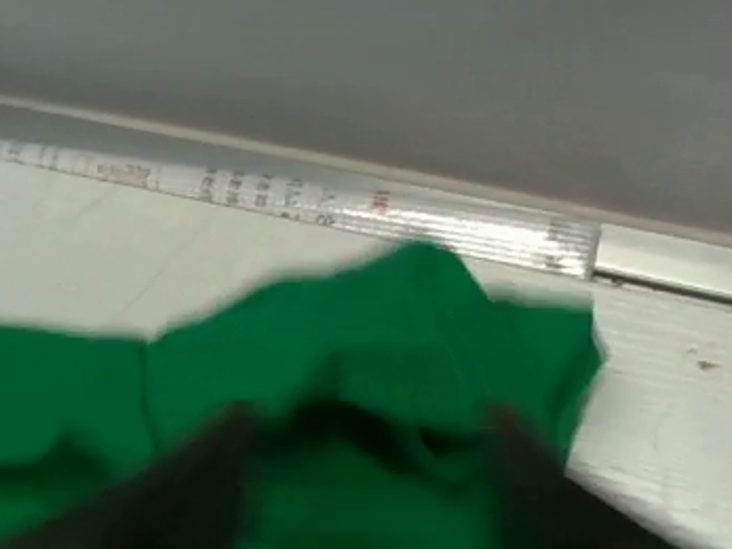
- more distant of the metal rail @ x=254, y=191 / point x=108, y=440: metal rail @ x=254, y=191
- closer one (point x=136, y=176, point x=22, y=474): point x=22, y=474
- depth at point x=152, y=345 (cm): 30.9
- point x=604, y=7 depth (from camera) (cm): 22.4
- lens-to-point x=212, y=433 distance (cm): 14.7
